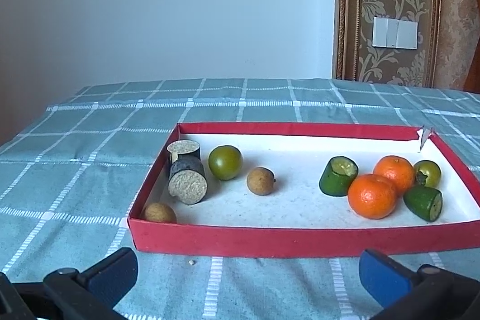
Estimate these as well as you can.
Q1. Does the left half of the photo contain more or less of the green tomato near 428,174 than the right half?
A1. less

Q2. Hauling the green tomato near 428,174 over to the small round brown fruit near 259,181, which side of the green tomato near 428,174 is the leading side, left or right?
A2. left

